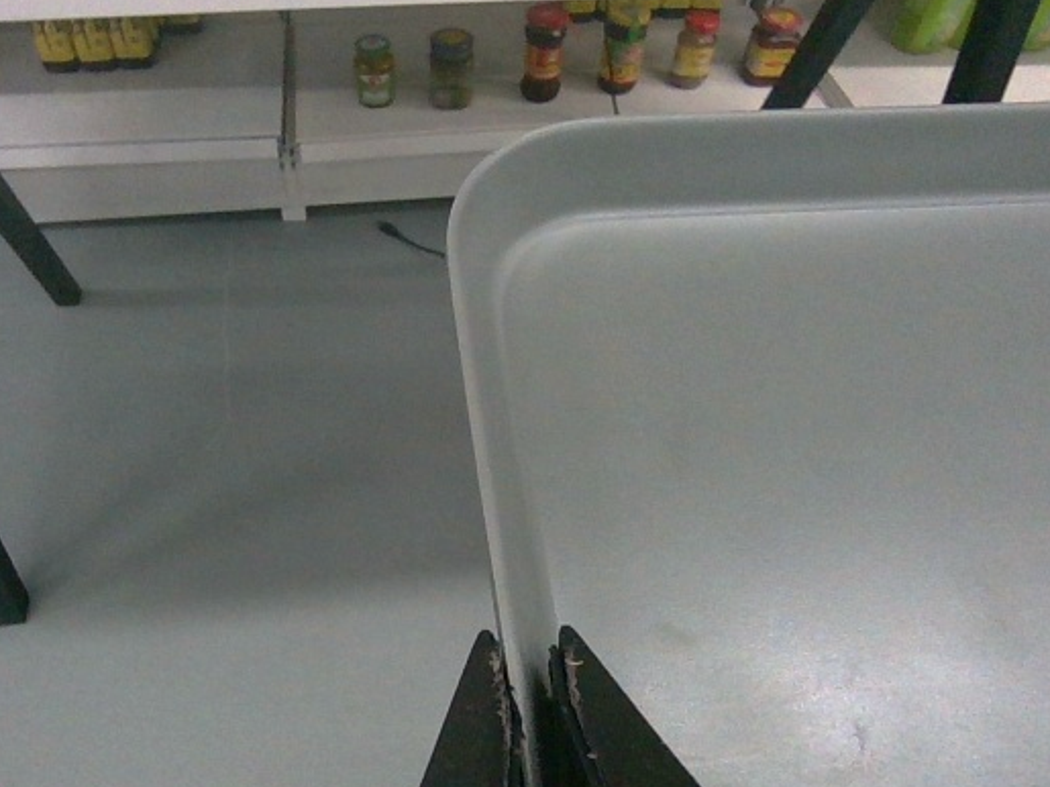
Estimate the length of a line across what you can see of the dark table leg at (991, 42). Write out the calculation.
Actual span ≈ 4.9 cm
Edge pixels: (966, 33), (1017, 53)
Apparent span = √((1017 − 966)² + (53 − 33)²) = 55 px
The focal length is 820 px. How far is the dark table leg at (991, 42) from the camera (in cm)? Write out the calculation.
Distance = focal length × actual span / apparent span = 820 × 4.9 / 55 = 73.1 cm
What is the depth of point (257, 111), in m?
1.313
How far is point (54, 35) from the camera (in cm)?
128.4
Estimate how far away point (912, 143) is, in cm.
15.5
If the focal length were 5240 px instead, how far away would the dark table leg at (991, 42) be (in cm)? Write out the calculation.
Distance = focal length × actual span / apparent span = 5240 × 4.9 / 55 = 466.8 cm
